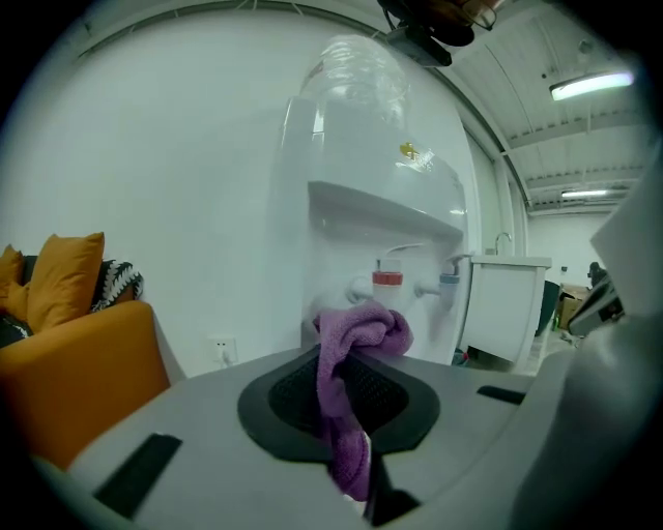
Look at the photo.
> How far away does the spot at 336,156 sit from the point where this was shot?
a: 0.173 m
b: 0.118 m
b
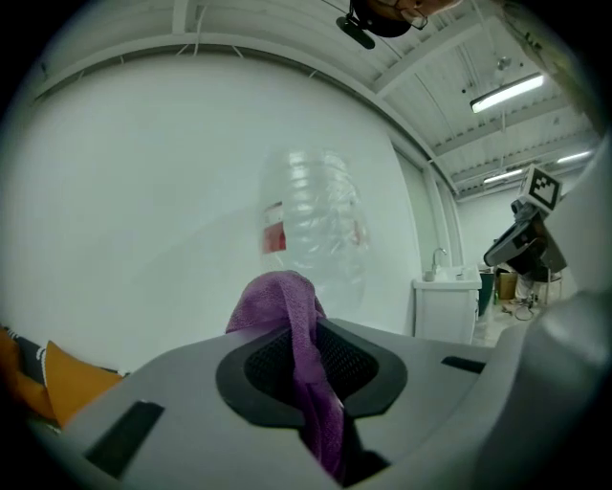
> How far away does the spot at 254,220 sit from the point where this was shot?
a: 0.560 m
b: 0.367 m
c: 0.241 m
a
